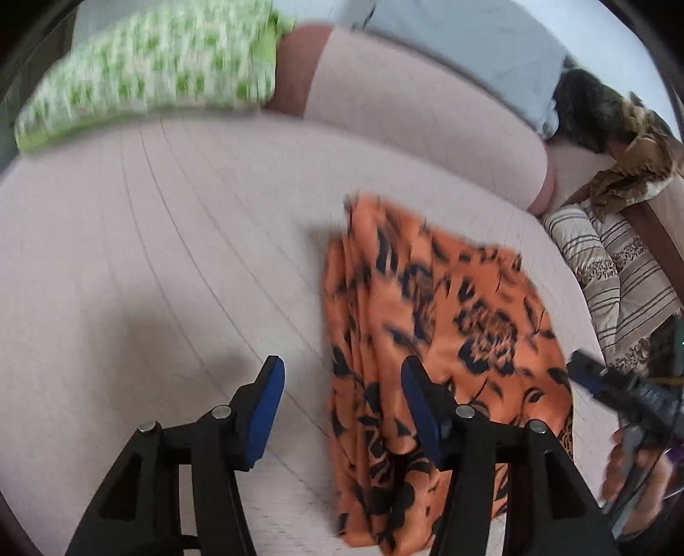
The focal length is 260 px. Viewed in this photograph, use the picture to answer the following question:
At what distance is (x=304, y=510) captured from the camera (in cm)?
11.1

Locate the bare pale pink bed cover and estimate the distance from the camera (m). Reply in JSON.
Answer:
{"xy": [171, 257], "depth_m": 0.171}

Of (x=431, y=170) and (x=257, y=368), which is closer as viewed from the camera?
(x=257, y=368)

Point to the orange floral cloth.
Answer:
(432,325)

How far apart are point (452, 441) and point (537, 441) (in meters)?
0.028

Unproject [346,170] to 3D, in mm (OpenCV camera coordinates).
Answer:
(6, -160, 320)

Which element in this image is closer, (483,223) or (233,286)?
(233,286)

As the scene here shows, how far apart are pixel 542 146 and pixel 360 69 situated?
557 mm

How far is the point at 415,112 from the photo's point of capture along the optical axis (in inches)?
17.31

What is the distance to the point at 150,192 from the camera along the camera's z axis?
0.195m

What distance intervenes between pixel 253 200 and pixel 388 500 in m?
0.257

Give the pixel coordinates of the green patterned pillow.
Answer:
[150, 77]

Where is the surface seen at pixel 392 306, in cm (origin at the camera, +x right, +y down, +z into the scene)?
(2.9, 0.9, 15.2)

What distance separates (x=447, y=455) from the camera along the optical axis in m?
0.061

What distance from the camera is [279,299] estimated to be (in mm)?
185

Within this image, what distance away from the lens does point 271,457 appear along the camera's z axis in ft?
0.407

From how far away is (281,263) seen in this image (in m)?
0.203

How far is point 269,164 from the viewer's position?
0.273 m

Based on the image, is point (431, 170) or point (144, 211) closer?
point (144, 211)

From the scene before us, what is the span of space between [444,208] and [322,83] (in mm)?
340
